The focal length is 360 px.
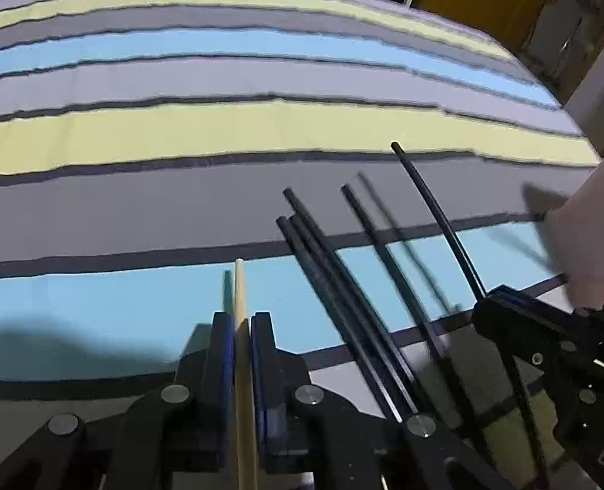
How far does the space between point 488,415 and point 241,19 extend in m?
0.332

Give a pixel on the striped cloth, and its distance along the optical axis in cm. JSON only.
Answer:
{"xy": [131, 136], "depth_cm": 16.8}

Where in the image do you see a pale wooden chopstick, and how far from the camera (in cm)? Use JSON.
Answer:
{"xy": [241, 289], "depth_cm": 13.6}

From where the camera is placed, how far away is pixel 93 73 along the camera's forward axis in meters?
0.187

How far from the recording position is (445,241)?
0.190m

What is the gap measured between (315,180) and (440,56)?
0.899 ft

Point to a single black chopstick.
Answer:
[431,201]

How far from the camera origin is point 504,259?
7.76 inches

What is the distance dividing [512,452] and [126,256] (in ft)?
0.677

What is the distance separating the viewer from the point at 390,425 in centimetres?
7.4

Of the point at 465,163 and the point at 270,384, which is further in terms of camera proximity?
the point at 465,163

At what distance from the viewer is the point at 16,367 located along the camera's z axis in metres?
0.099

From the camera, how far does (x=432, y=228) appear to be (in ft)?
0.627

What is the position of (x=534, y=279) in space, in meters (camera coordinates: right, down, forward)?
(0.152, 0.023, 0.198)

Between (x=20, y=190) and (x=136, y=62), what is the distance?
0.123m

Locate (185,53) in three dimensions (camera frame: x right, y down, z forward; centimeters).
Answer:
(-7.8, -13.6, 21.9)

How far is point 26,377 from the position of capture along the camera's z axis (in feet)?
0.324

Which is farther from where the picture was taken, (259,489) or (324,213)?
(324,213)

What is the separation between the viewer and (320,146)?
199 mm
